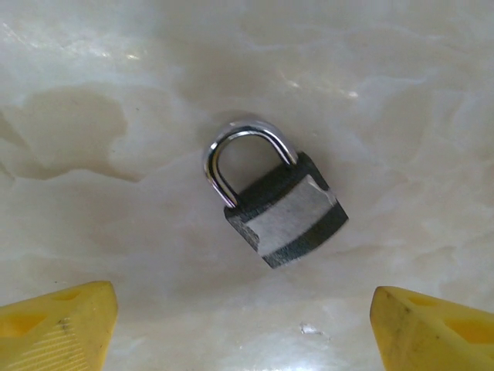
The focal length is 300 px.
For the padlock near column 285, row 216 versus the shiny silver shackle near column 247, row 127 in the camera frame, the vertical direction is down.
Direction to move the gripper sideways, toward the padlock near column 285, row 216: right.
